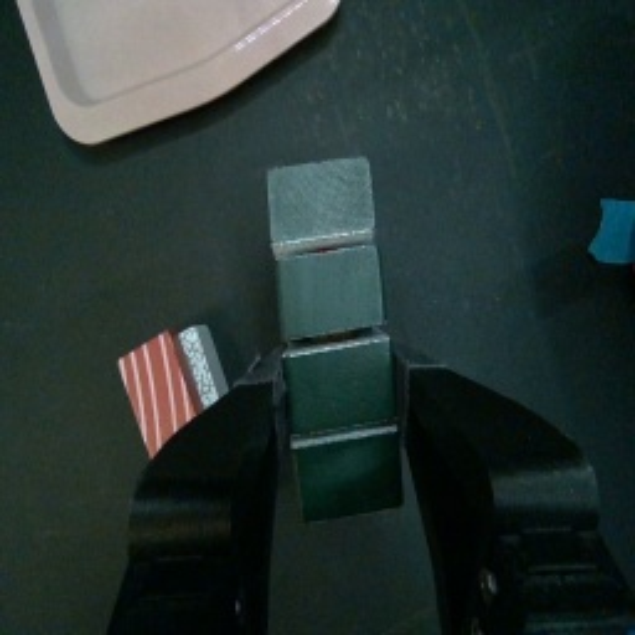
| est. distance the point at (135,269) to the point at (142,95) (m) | 0.065 |
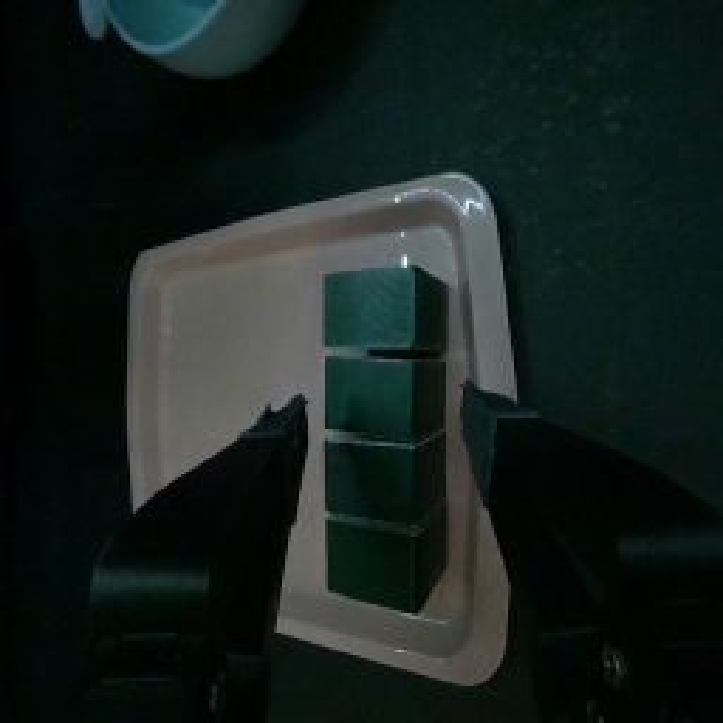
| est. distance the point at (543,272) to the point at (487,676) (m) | 0.119 |
